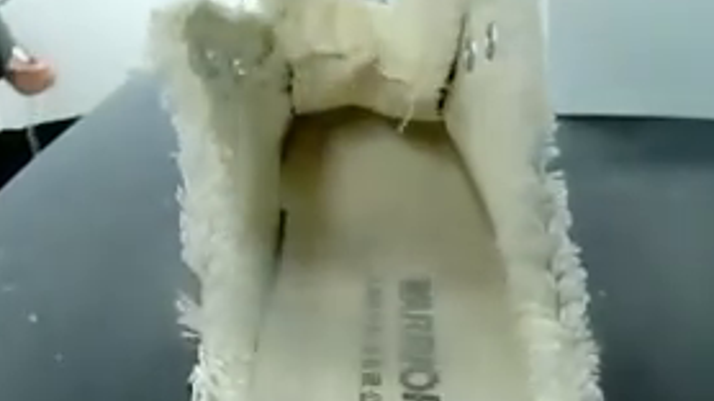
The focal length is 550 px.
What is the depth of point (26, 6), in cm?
119.8
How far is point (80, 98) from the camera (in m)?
1.38
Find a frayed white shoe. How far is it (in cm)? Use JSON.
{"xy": [394, 379], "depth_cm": 11.6}
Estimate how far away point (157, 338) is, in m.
0.17
